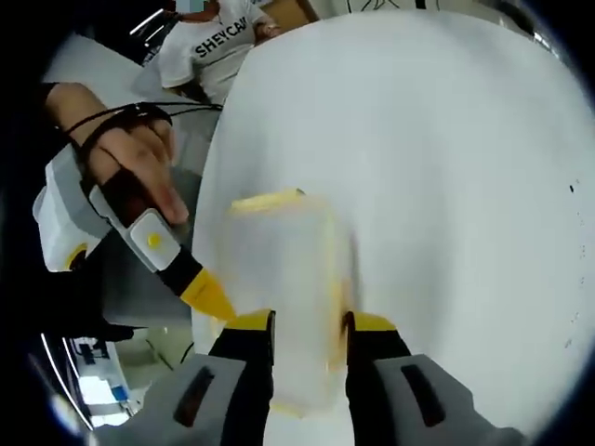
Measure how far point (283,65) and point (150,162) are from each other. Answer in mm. Close to 349 mm.
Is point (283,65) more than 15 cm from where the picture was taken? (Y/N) Y
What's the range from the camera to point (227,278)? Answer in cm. Somewhere near 25.0 cm.
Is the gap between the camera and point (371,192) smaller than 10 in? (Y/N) Y
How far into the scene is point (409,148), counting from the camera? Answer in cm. Around 17.5 cm.
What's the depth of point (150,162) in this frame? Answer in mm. Its depth is about 91 mm.
